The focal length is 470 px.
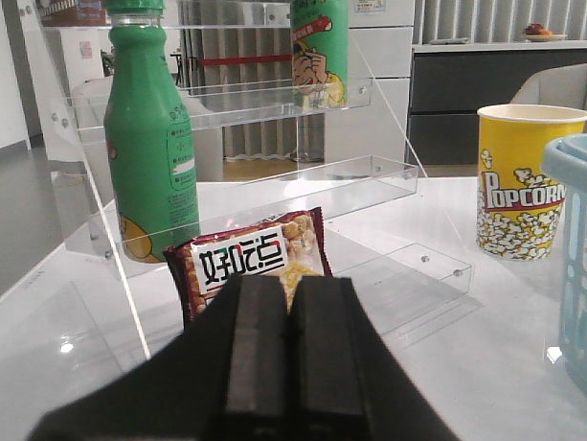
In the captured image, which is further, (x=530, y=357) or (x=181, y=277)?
(x=530, y=357)

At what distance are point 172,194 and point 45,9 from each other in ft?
0.708

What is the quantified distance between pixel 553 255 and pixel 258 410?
24.34 inches

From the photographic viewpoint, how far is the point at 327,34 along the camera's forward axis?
1.642 feet

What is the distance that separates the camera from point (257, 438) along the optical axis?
0.237 feet

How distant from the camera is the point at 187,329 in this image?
8.8cm

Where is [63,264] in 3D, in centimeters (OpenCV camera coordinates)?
(-29.8, 5.6, 61.5)

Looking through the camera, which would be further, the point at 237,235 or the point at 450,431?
the point at 237,235

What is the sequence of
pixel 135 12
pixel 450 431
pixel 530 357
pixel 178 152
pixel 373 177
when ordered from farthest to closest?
pixel 373 177, pixel 530 357, pixel 178 152, pixel 135 12, pixel 450 431

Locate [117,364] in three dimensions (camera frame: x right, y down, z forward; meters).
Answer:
(-0.156, 0.128, 0.424)

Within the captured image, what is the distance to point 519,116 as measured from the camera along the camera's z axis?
59.4 cm

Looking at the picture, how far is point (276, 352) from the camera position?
0.086 metres

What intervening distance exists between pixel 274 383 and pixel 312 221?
0.334 m

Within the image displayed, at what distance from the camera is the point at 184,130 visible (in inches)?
14.20

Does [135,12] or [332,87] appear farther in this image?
[332,87]

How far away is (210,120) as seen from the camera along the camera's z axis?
1.460 ft

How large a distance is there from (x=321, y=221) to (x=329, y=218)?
62 millimetres

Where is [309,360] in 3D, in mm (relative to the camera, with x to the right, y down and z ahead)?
(3, 24, 81)

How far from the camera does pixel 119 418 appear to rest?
62 millimetres

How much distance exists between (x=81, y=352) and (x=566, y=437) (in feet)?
1.319

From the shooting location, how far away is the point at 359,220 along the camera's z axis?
0.733 m

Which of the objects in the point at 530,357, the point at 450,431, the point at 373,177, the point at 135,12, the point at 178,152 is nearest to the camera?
the point at 450,431
